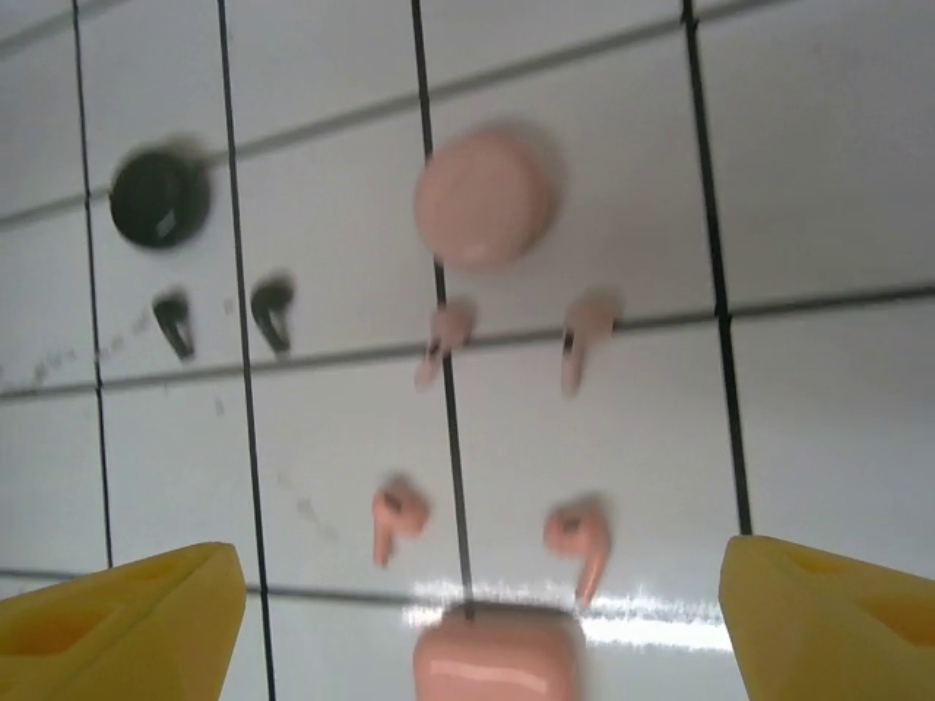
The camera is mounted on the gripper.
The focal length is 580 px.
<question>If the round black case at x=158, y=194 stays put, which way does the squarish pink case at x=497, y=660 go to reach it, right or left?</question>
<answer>Left.</answer>
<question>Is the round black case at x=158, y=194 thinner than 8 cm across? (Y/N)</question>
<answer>Y.</answer>
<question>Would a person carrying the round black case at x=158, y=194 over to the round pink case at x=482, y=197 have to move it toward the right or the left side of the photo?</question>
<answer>Right.</answer>
